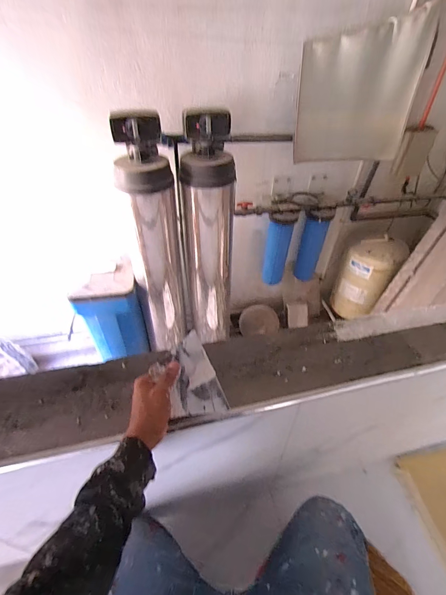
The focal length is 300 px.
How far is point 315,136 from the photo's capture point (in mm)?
1639

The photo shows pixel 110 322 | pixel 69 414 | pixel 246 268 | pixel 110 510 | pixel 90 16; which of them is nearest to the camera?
pixel 110 510

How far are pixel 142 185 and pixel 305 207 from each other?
1.112 meters

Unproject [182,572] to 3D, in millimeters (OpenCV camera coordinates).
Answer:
(-76, 523, 568)

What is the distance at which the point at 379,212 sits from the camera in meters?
2.289

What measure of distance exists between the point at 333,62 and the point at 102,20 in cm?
110.4

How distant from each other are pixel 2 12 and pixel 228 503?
84.99 inches

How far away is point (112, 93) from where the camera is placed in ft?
5.204

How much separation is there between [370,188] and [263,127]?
36.66 inches

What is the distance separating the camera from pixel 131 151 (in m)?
1.369

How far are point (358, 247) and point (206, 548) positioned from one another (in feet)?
6.517

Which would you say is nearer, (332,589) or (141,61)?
(332,589)

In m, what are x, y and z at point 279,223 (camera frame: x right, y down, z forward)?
(0.393, -0.511, 2.075)

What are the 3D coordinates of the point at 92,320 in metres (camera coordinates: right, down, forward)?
(-0.789, 0.138, 1.806)

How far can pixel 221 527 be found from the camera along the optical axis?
0.803 metres

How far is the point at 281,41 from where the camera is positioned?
1.524 m

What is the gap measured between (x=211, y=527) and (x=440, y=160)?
2666 millimetres

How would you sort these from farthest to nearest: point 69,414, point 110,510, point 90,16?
point 90,16 > point 69,414 > point 110,510

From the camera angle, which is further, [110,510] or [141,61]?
[141,61]

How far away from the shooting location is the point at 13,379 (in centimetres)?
57.5

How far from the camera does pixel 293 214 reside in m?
2.014

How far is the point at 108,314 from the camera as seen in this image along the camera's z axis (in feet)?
5.967

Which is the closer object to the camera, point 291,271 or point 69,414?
point 69,414
